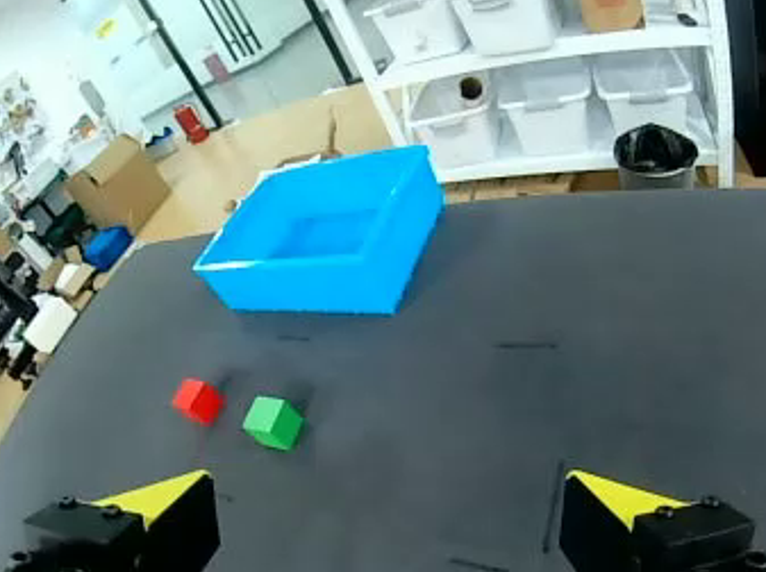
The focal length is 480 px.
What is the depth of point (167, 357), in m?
0.511
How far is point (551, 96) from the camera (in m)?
1.410
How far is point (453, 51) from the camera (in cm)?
133.7
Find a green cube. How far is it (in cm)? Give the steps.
Pixel: (273, 421)
Edges: (247, 409), (298, 435)
Apparent size = sqrt((298 - 247)**2 + (435 - 409)**2) = 57 px
Physical size ~ 4.5 cm
Depth = focal length * physical size / apparent size = 480 * 4.5 / 57 = 37.9 cm
